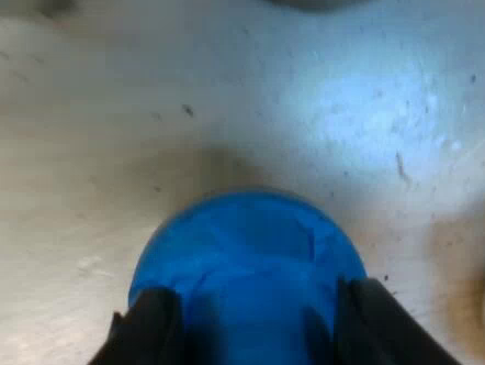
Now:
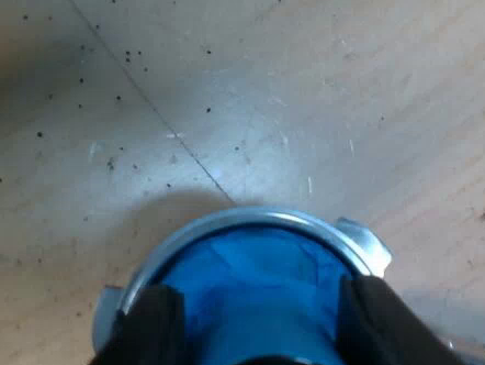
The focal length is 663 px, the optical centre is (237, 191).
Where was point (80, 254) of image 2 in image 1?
[461, 218]
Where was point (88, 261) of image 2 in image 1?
[465, 225]
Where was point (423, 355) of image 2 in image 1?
on the gripper
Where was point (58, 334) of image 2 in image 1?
[424, 275]
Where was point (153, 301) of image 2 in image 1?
on the gripper
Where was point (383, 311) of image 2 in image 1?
on the gripper
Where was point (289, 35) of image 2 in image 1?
out of view
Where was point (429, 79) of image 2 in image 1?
out of view
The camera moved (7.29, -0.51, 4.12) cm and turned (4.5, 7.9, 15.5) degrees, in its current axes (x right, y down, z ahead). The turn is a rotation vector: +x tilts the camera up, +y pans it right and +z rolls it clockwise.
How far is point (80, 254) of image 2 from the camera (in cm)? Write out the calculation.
In image 1: (461, 218)
Lens distortion: small
With the camera's turn undone = (461, 218) rotated by (-4.5, -7.9, -15.5) degrees = (371, 221)
Disparity in x = 371 - 80 = 291 px
Pixels from centre = 371 - 237 = 134 px
Depth = (focal length * move right - pixels from centre * move ahead) / disparity = (663 * 7.29 - 134 * 4.12) / 291 = (4833.27 - 552.08) / 291 = 4281.19 / 291 = 14.7 cm
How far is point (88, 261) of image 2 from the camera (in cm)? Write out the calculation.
In image 1: (465, 225)
Lens distortion: small
With the camera's turn undone = (465, 225) rotated by (-4.5, -7.9, -15.5) degrees = (376, 226)
Disparity in x = 376 - 88 = 288 px
Pixels from centre = 376 - 237 = 139 px
Depth = (focal length * move right - pixels from centre * move ahead) / disparity = (663 * 7.29 - 139 * 4.12) / 288 = (4833.27 - 572.68) / 288 = 4260.59 / 288 = 14.8 cm
